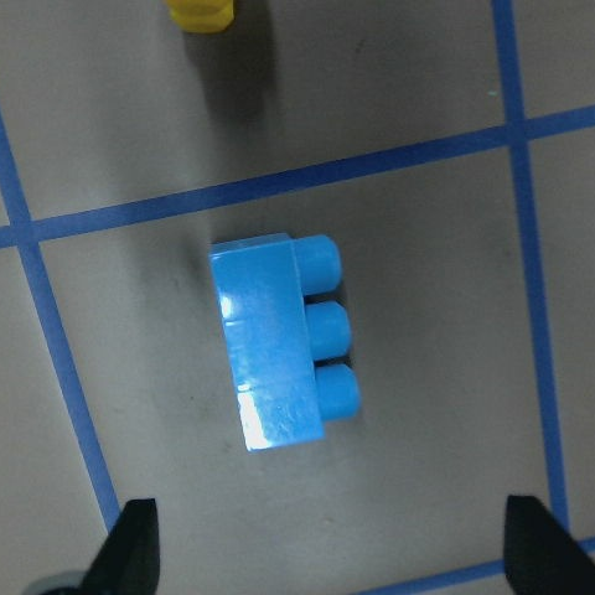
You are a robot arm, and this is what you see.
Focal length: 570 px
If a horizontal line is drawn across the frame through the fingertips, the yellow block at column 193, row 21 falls above it.
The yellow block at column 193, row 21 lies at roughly 235 millimetres from the camera.
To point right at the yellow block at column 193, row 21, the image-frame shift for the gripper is up.
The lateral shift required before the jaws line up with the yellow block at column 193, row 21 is 52 millimetres left.
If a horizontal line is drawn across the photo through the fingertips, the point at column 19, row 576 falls below it.
